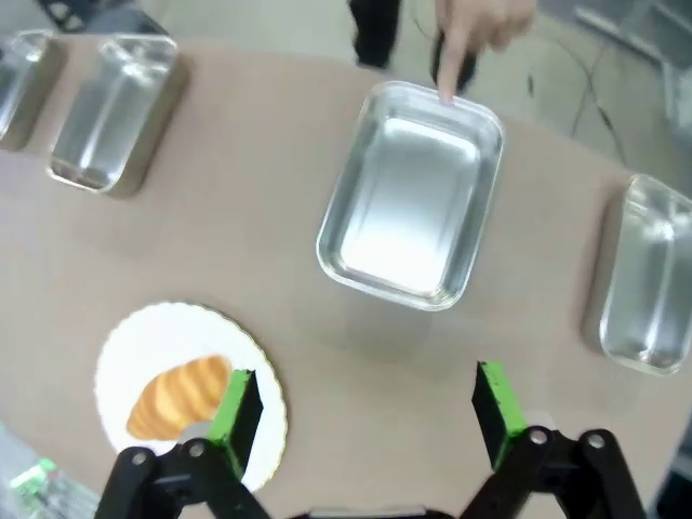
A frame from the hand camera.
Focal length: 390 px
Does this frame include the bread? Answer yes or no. Yes
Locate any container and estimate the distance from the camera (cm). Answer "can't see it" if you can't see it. (414, 195), 36 centimeters
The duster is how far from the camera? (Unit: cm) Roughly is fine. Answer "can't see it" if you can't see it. can't see it
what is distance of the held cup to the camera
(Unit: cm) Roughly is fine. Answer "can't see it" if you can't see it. can't see it
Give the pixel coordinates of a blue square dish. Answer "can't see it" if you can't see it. can't see it
